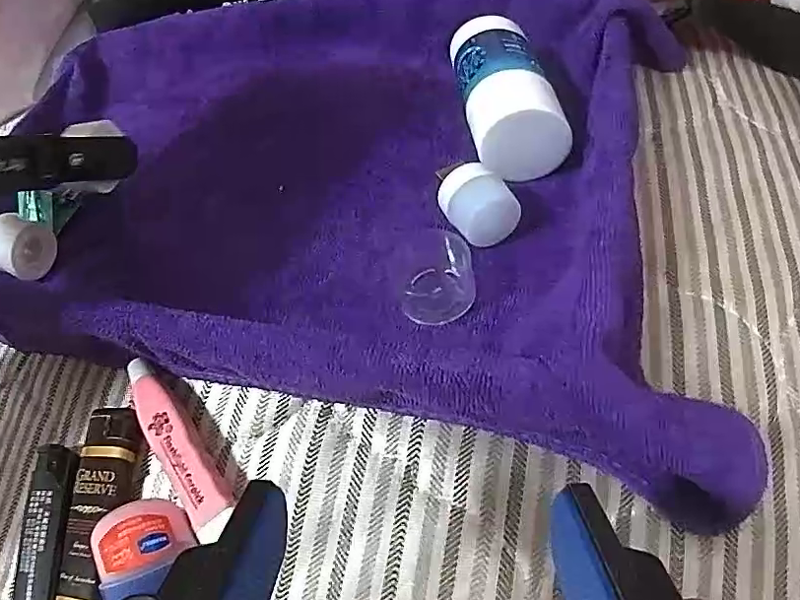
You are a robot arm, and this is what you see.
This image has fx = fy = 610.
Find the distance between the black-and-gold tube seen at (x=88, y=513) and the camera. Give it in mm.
Roughly 179mm
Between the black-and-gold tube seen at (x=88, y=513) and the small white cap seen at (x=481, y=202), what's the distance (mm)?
Roughly 171mm
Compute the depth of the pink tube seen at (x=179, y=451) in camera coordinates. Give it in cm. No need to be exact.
Roughly 18cm
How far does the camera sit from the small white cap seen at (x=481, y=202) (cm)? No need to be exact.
Roughly 20cm
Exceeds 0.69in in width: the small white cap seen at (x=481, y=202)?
Yes
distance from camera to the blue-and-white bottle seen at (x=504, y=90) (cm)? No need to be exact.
Roughly 21cm
